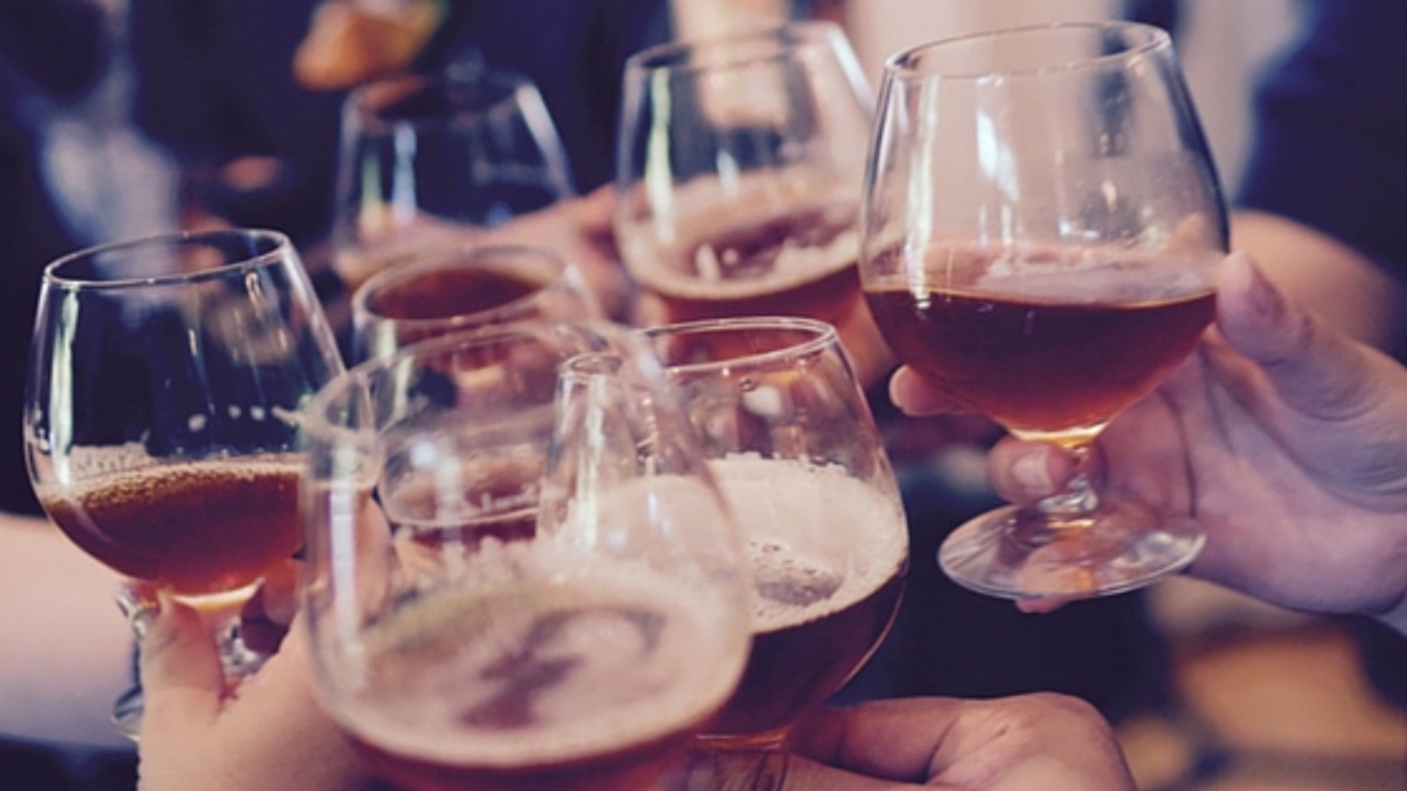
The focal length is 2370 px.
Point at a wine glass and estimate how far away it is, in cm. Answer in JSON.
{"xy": [1048, 269], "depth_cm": 53.7}
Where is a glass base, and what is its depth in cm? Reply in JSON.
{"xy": [1066, 553], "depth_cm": 57.2}
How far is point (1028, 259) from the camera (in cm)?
53.9
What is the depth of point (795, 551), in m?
0.475
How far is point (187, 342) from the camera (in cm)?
53.0
